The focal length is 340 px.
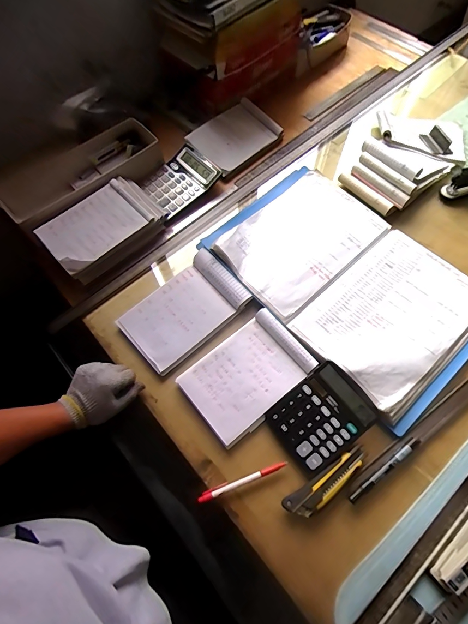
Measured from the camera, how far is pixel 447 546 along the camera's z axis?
466mm

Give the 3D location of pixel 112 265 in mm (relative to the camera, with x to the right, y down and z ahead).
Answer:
(-252, -97, 702)

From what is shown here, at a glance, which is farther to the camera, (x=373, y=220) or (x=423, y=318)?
(x=373, y=220)

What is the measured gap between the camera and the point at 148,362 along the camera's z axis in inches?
23.77

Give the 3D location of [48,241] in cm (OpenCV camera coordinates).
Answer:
(-37.2, -14.1, 67.6)

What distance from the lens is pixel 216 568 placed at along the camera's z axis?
0.77m

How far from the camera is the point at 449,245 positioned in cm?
68.0

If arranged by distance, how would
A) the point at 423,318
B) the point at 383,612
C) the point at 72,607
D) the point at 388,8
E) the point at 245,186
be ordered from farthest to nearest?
the point at 388,8
the point at 245,186
the point at 423,318
the point at 383,612
the point at 72,607

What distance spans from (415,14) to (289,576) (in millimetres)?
1995

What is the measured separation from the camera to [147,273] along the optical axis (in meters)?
0.69

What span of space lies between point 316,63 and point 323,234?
57.6 centimetres

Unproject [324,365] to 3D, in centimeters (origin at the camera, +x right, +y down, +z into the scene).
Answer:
(14.7, 8.6, 54.8)

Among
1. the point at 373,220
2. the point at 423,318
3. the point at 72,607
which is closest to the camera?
the point at 72,607

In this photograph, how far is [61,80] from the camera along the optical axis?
2.200 feet

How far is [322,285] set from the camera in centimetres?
62.4

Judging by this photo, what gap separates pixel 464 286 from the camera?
607 mm

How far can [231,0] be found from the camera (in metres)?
0.62

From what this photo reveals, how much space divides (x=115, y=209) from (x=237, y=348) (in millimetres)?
373

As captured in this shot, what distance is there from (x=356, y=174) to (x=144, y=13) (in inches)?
22.67

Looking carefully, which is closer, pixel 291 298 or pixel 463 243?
pixel 291 298

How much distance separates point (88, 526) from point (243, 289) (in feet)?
1.43

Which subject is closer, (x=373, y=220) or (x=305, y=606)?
(x=305, y=606)

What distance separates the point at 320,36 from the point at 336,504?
1054mm
